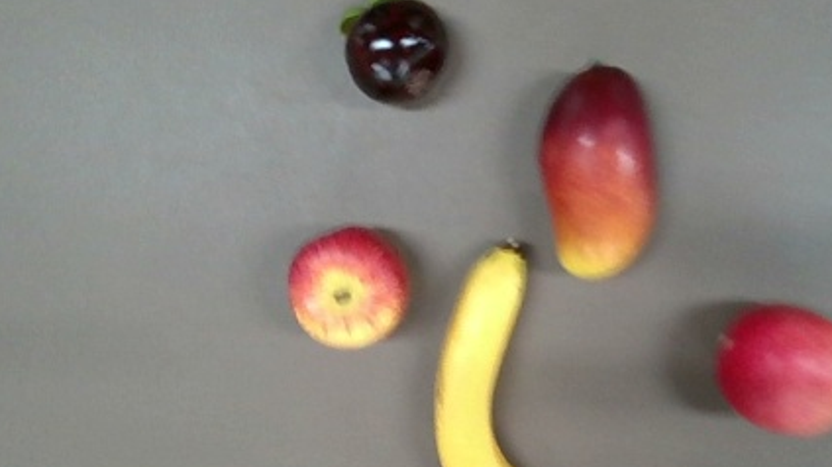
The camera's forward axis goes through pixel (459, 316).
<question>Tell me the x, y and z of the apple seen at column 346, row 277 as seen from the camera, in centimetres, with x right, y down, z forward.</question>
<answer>(-6.5, -2.2, 43.7)</answer>
